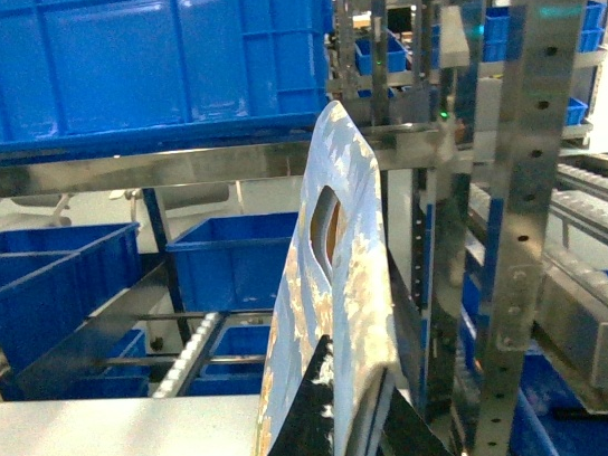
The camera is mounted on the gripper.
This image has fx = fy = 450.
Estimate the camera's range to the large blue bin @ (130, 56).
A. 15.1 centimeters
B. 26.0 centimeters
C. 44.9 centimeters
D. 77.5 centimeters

C

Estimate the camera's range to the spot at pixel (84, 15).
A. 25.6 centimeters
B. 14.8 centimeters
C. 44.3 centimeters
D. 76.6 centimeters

C

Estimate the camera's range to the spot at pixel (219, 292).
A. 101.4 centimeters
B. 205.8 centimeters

A

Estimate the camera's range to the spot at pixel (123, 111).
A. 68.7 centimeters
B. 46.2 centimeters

B

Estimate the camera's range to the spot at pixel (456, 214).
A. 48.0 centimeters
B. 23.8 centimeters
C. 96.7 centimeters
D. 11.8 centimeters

A

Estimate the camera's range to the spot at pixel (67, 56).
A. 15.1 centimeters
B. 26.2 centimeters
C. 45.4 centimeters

C

